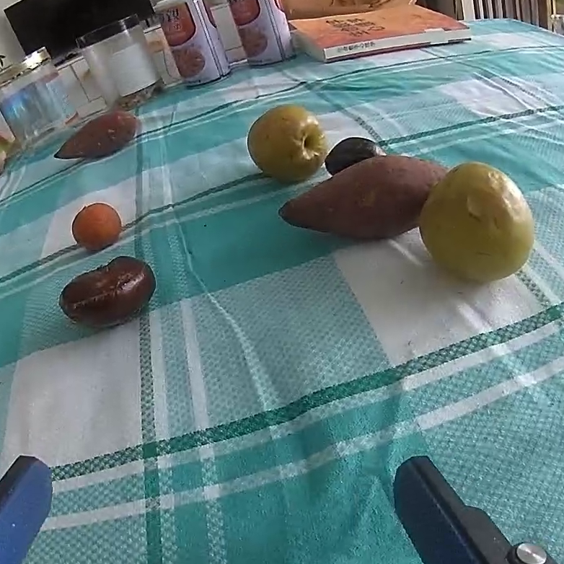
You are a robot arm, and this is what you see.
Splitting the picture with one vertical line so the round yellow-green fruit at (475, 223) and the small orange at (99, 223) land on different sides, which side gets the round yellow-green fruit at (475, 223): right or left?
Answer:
right
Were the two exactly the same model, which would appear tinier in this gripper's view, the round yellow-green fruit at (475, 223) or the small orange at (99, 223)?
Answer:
the small orange
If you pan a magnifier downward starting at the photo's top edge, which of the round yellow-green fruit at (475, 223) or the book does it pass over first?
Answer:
the book
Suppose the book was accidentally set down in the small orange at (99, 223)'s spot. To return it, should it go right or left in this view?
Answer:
right
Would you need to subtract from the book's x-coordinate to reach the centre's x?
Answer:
yes
